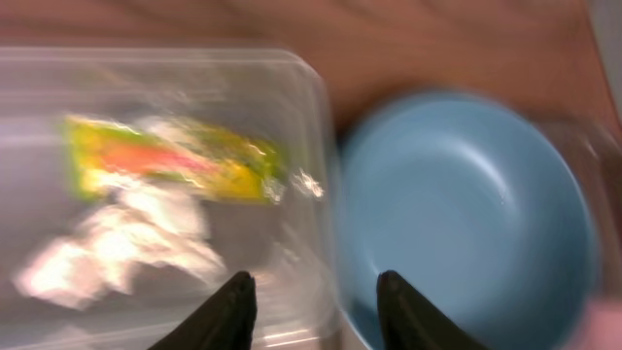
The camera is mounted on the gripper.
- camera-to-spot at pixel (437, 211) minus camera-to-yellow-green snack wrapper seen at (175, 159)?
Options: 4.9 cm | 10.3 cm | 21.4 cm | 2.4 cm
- 4.9 cm
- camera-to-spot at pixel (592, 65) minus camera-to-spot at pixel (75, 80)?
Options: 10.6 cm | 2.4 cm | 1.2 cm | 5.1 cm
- 10.6 cm
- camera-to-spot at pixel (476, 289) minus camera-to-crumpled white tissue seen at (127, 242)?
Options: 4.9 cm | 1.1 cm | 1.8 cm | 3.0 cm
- 4.9 cm
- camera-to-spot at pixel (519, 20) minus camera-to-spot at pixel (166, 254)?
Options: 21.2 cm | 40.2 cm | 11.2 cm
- 11.2 cm
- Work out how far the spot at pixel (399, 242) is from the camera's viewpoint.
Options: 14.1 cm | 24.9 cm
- 24.9 cm
